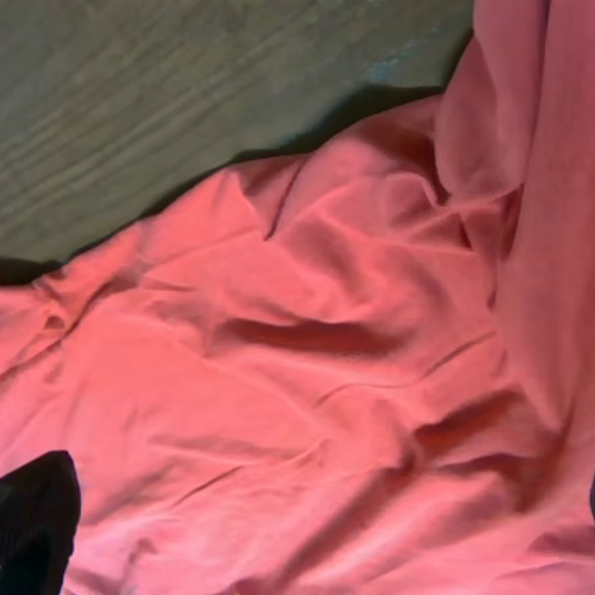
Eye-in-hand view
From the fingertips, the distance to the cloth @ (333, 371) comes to 18 cm.
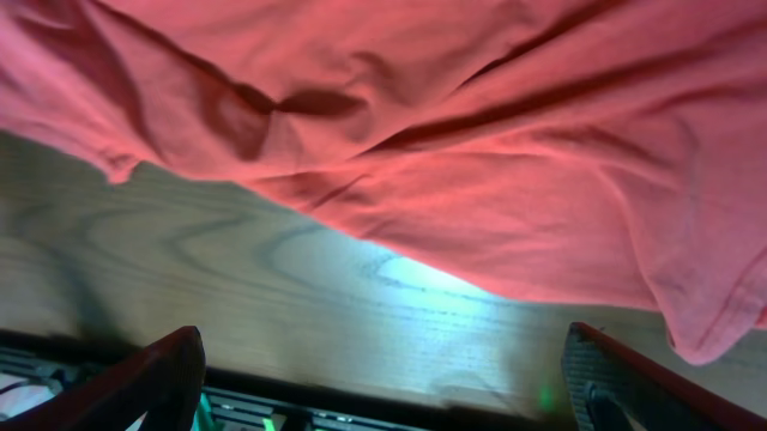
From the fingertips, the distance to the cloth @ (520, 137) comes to 19 cm.
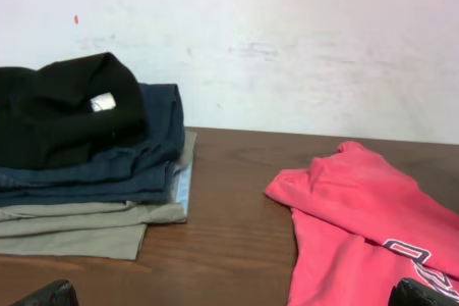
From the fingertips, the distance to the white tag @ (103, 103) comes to 39 cm.
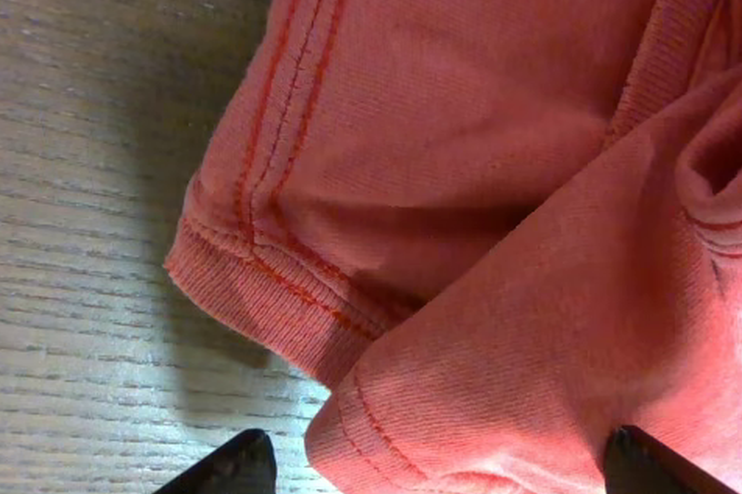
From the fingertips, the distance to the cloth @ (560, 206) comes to 5 cm.
